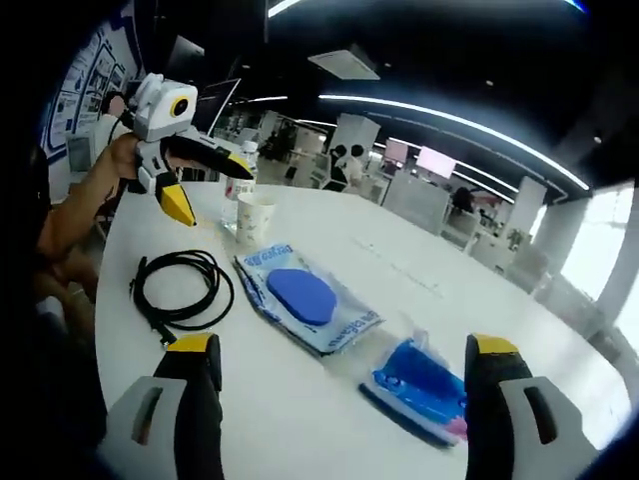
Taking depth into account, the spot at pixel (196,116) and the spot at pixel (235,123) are four hundred sixty-two centimetres apart.
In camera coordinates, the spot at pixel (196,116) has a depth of sixty-three centimetres.
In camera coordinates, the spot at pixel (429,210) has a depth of one hundred fifty-four centimetres.
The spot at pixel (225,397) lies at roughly thirteen centimetres from the camera.
